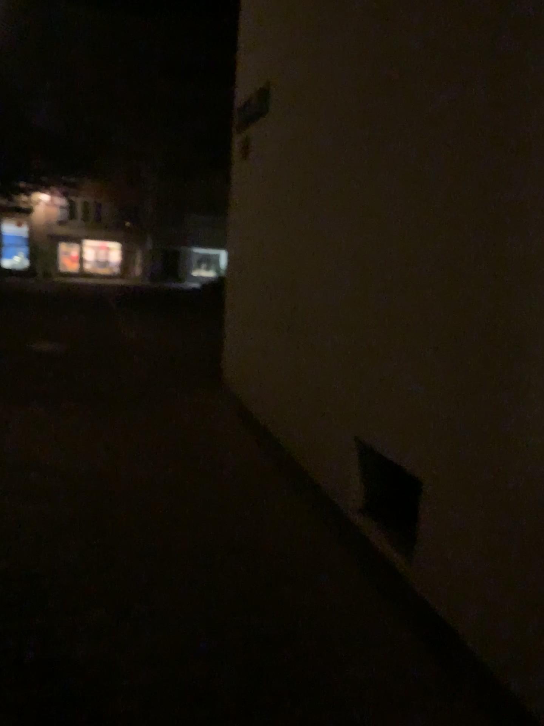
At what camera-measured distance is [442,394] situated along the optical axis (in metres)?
2.29

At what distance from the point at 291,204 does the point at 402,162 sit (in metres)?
1.45

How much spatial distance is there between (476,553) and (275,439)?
2.38 metres

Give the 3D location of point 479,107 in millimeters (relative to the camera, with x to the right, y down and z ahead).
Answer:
(711, -844, 2094)

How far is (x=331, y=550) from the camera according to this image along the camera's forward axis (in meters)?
3.00

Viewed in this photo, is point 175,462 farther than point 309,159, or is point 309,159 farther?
point 175,462

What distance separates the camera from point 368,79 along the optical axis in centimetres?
292

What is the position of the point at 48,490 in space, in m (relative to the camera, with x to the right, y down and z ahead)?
(-1.30, 0.79, 3.57)

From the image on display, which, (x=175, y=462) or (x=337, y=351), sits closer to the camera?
(x=337, y=351)

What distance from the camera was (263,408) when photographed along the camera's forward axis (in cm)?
457

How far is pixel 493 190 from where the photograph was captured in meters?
2.02

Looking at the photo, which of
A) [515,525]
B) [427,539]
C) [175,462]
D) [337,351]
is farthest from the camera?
[175,462]

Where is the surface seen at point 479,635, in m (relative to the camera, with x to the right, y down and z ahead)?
(0.69, 0.93, 2.04)

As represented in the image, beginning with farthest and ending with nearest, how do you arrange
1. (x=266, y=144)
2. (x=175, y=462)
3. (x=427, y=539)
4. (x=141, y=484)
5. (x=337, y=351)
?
(x=266, y=144)
(x=175, y=462)
(x=141, y=484)
(x=337, y=351)
(x=427, y=539)

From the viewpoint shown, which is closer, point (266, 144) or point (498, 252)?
point (498, 252)

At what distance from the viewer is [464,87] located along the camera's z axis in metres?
2.17

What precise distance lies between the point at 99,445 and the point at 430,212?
2942 mm

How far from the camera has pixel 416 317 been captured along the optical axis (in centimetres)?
248

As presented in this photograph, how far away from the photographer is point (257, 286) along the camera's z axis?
15.7 feet

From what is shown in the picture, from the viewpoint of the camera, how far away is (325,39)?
11.4 ft

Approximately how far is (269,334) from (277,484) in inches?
45.8

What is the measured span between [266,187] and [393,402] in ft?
8.03

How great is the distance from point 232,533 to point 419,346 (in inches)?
55.7
